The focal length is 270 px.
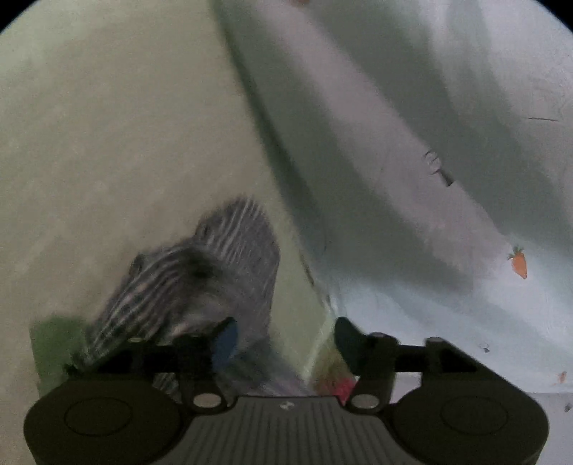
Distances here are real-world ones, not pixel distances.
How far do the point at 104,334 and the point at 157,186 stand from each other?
145 millimetres

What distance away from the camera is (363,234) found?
0.338m

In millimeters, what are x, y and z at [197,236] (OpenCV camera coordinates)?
(-96, -24, 275)

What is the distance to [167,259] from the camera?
23.3 cm

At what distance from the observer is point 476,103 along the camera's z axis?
0.163 metres

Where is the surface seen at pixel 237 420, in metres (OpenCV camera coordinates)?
(-0.012, 0.037, 0.053)

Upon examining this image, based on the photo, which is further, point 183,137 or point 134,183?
point 183,137

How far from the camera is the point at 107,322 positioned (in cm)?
18.8

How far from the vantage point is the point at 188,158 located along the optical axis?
25.8cm

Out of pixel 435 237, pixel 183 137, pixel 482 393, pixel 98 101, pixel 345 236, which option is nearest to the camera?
pixel 482 393

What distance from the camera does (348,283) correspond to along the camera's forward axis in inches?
17.86

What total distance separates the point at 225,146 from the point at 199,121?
0.157 ft

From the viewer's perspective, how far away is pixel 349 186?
11.38 inches

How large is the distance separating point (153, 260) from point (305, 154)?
19.7 centimetres

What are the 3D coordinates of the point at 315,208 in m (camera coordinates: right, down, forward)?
(0.036, -0.067, 0.351)

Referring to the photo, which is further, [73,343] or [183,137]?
[183,137]

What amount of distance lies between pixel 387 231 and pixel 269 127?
0.617 feet

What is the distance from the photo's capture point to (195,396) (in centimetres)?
6.1

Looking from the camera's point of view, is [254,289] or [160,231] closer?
[160,231]

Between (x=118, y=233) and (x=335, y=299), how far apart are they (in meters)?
0.416

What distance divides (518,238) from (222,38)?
41.6 centimetres

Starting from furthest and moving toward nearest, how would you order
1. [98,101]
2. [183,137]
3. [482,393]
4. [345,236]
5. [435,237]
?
[345,236] > [435,237] > [183,137] > [98,101] > [482,393]

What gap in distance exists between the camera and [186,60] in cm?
22.3
